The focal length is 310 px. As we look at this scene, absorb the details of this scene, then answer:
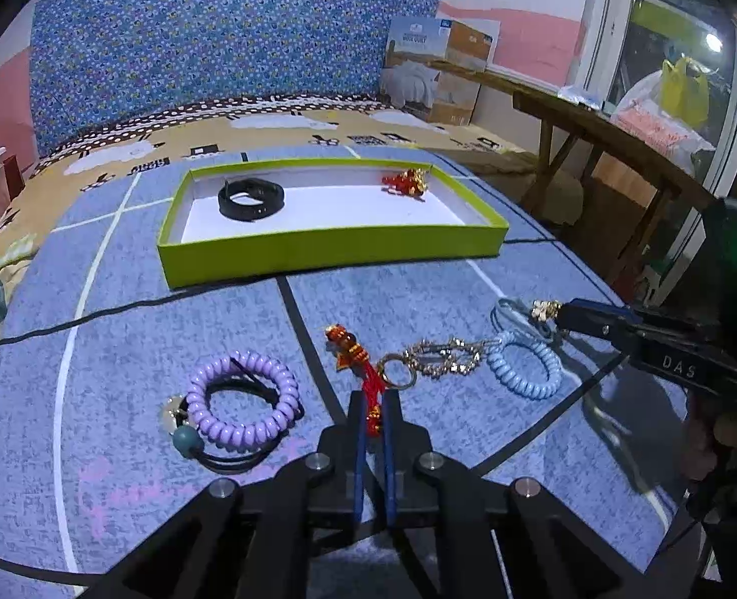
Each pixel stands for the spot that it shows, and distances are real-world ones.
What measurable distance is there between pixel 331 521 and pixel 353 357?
98 millimetres

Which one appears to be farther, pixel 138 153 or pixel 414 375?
pixel 138 153

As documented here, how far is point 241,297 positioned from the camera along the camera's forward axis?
0.609 ft

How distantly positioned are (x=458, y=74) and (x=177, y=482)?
787mm

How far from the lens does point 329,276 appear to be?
0.694ft

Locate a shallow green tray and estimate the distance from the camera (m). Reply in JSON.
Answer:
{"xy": [326, 250], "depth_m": 0.205}

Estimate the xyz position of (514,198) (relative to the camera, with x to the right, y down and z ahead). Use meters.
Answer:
(0.419, -0.299, 0.800)

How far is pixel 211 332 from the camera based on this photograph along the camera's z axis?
0.162 m

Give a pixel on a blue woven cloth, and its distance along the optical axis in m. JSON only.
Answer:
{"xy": [427, 295], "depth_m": 0.215}

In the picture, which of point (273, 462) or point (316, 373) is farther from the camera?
point (316, 373)

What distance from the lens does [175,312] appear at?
16.7 cm

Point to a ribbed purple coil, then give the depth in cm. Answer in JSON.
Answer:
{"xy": [242, 399], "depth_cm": 13.6}

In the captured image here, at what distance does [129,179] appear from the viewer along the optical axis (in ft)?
1.014

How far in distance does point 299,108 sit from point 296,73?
26.7 centimetres

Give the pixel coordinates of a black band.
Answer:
(250,199)

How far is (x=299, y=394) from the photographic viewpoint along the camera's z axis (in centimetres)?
14.4

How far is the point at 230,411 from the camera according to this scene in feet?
0.428

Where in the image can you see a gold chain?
(439, 358)

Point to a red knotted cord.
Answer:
(371, 391)

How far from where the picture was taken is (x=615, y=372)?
0.187 metres

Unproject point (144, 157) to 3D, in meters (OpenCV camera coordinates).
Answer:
(-0.546, -0.359, 0.558)

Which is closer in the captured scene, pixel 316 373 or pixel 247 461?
pixel 247 461

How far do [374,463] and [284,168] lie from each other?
28.7cm
